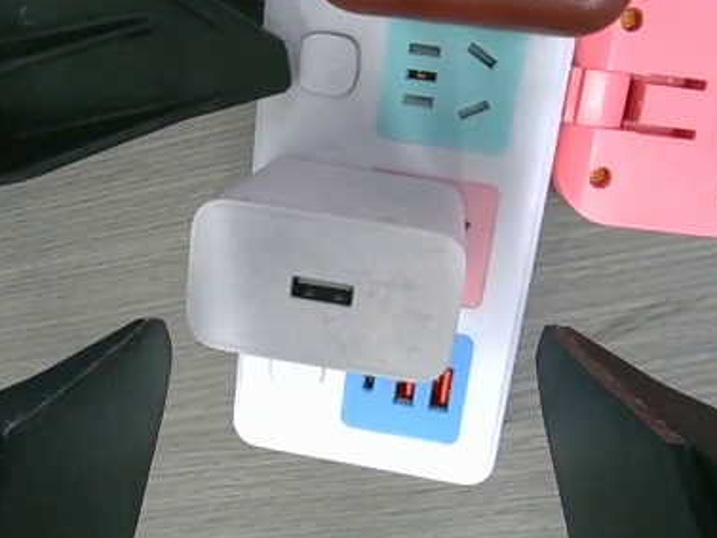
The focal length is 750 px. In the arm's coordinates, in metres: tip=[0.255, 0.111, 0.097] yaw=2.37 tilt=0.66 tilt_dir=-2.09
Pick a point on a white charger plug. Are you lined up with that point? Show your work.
White charger plug: at (329, 267)
Where the gripper would land if lowered vertically: (350, 341)
Offset right in the image ≈ -0.003 m
Offset up in the image ≈ 0.016 m
Image right, in the arm's axes = (cos(yaw), sin(yaw)) = (cos(2.37), sin(2.37)) = (-0.717, 0.697)
Image up, in the arm's axes = (-sin(yaw), cos(yaw)) = (-0.697, -0.717)
Move = offset right × image right + offset up × image up = -0.003 × (-0.717, 0.697) + 0.016 × (-0.697, -0.717) = (-0.009, -0.014) m
Goal = tip + move = (0.255, 0.111) + (-0.009, -0.014) = (0.246, 0.097) m
Length of the move = √((-0.009)² + (-0.014)²) = 0.017 m
Lined up (within 0.02 m)? 0.017 < 0.02, so yes
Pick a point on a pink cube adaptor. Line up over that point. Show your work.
Pink cube adaptor: at (685, 92)
Where the gripper would land if lowered vertically: (350, 341)
Offset right in the image ≈ 0.072 m
Offset up in the image ≈ 0.048 m
Image right, in the arm's axes = (cos(yaw), sin(yaw)) = (cos(2.37), sin(2.37)) = (-0.717, 0.697)
Image up, in the arm's axes = (-sin(yaw), cos(yaw)) = (-0.697, -0.717)
Move = offset right × image right + offset up × image up = 0.072 × (-0.717, 0.697) + 0.048 × (-0.697, -0.717) = (-0.085, 0.016) m
Goal = tip + move = (0.255, 0.111) + (-0.085, 0.016) = (0.170, 0.127) m
Length of the move = √((-0.085)² + 0.016²) = 0.086 m
Lined up already (within 0.02 m)? 0.086 ≥ 0.02, so no
